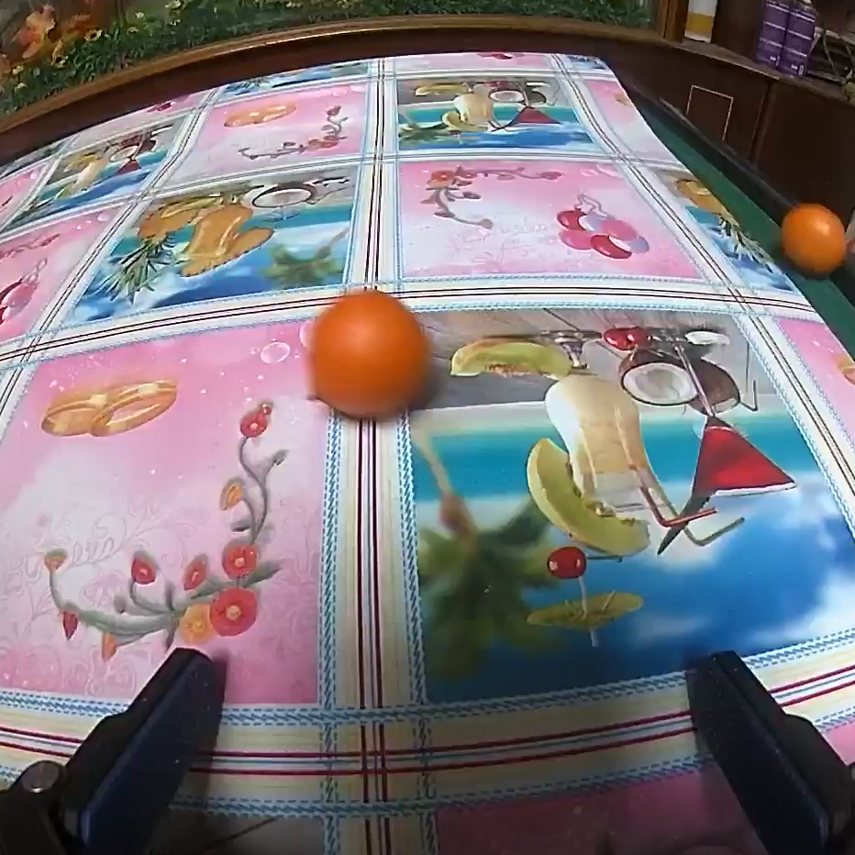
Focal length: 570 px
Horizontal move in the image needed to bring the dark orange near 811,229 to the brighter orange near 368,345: left.
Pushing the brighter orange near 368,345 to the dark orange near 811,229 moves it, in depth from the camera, farther
